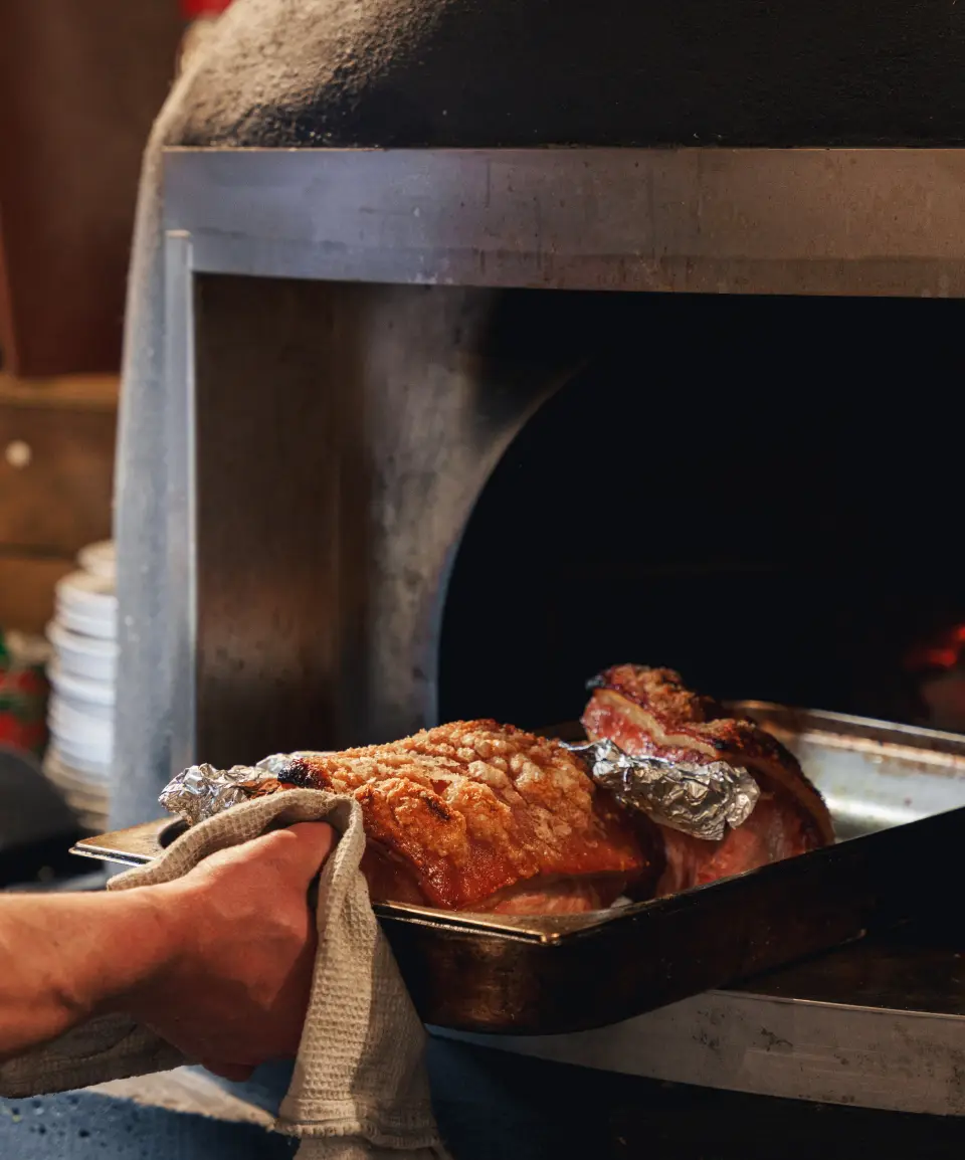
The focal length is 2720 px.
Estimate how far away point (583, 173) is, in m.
1.756
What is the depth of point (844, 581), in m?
2.183
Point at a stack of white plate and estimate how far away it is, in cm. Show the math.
Location: (83, 685)
Opposite edges: (81, 821), (90, 545)
Apparent size = sqrt((90 - 81)^2 + (821 - 545)^2) = 276 px
Real size ≈ 27.7 cm
Distance from the camera = focal length * real size / apparent size = 2720 * 27.7 / 276 = 273.0 cm
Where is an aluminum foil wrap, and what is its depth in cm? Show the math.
Location: (673, 790)
Opposite edges: (567, 748), (751, 811)
Apparent size = sqrt((751 - 567)^2 + (811 - 748)^2) = 194 px
Real size ≈ 12.2 cm
Distance from the camera = focal length * real size / apparent size = 2720 * 12.2 / 194 = 171.1 cm
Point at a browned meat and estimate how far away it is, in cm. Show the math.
Location: (484, 821)
Opposite edges: (264, 783), (657, 863)
Apparent size = sqrt((657 - 264)^2 + (863 - 783)^2) = 401 px
Real size ≈ 24.7 cm
Distance from the camera = focal length * real size / apparent size = 2720 * 24.7 / 401 = 167.5 cm
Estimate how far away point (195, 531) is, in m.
2.020
